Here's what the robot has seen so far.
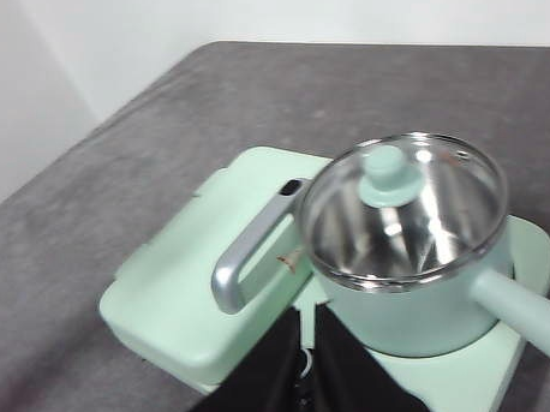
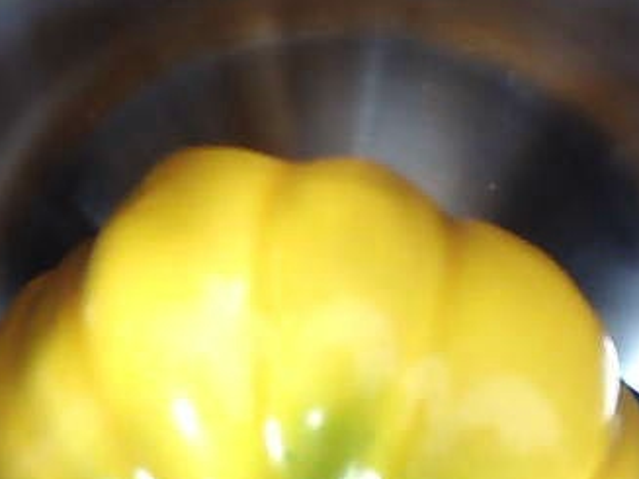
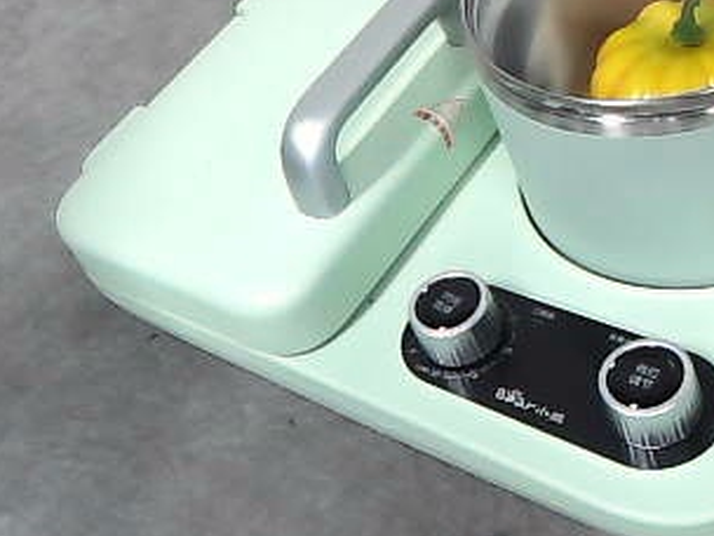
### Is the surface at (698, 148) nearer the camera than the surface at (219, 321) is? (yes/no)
yes

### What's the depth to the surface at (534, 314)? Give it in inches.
16

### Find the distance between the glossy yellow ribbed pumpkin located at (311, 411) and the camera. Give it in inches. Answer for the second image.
3

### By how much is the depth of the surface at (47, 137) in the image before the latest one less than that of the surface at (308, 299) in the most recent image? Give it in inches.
12

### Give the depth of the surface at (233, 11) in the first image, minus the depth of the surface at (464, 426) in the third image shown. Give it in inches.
26

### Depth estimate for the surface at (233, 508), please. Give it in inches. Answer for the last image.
19

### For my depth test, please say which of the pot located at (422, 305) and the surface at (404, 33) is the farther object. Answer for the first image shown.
surface at (404, 33)

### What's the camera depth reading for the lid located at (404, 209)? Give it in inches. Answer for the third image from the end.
15

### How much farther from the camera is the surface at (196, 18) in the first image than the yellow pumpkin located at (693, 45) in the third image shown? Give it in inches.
29

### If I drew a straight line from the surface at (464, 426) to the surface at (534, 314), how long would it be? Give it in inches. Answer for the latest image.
2

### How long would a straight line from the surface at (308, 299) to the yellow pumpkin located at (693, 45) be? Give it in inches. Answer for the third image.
7

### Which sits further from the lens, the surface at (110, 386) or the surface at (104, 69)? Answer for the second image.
surface at (104, 69)

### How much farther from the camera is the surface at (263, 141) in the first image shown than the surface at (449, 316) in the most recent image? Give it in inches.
16

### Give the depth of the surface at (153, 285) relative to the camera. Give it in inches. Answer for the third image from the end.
20

